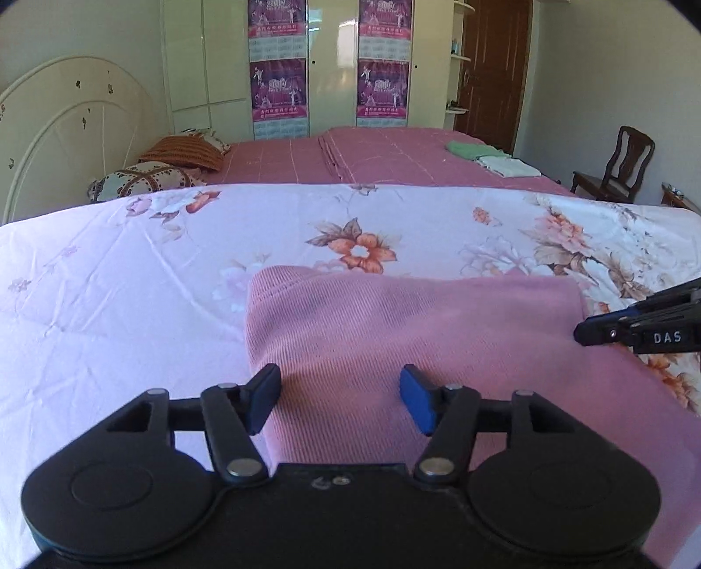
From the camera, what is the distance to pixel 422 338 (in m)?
0.15

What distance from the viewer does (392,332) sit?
15.6cm

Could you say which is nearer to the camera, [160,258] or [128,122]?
[160,258]

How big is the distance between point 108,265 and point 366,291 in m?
0.23

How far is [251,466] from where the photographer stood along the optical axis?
60mm

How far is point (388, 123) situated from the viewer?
2158 millimetres

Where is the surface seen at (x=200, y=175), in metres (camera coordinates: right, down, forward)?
(-0.614, -0.529, 1.244)

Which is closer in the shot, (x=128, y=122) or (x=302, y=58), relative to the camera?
(x=128, y=122)

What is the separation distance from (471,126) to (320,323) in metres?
3.27

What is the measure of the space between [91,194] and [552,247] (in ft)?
4.17

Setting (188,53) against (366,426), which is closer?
(366,426)

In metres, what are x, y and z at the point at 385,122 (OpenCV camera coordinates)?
(0.314, -1.294, 2.149)

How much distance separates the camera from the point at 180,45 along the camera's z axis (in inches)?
56.69

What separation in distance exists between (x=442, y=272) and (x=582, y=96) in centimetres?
313.2

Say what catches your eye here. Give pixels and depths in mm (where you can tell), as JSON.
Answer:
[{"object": "pink cover", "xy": [394, 158], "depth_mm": 1243}, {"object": "wooden chair", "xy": [614, 169]}, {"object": "flowered sheet", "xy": [132, 272], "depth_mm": 239}, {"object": "pink ribbed garment", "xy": [408, 333], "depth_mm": 156}, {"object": "white folded cloth", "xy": [491, 162], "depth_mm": 1263}]

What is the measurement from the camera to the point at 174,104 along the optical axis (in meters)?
1.71

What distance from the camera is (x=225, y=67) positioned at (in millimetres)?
1652

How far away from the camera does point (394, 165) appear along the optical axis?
3.846 ft
